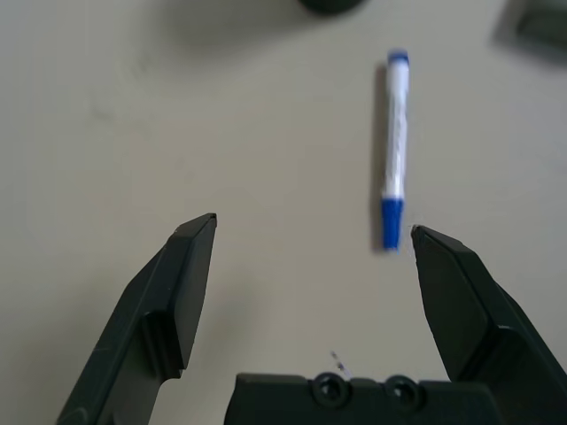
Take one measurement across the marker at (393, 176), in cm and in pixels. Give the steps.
Physical span ≈ 13.0 cm
Endpoints: (391, 249), (398, 51)
Span in pixels = √((398 − 391)² + (249 − 51)²) = 198 px
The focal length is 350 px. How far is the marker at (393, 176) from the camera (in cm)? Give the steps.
Depth = focal length × physical span / span in pixels = 350 × 13.0 / 198 = 23.0 cm
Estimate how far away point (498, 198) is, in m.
0.230
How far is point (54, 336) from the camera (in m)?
0.254
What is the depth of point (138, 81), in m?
0.267
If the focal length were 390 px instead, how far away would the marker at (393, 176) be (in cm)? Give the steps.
Depth = focal length × physical span / span in pixels = 390 × 13.0 / 198 = 25.6 cm
